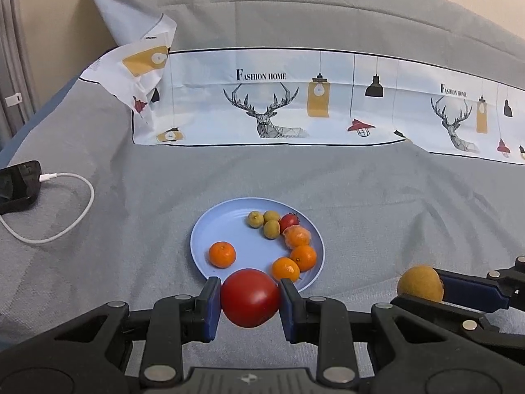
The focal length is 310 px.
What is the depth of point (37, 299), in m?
0.23
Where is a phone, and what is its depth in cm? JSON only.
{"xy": [10, 189], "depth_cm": 26.6}
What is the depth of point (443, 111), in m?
0.77
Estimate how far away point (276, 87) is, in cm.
73.2
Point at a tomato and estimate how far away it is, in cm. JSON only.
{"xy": [250, 294], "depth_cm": 12.9}
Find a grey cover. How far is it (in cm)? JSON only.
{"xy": [393, 207], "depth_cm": 55.0}
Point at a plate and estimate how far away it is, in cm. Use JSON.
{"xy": [222, 222], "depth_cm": 48.3}
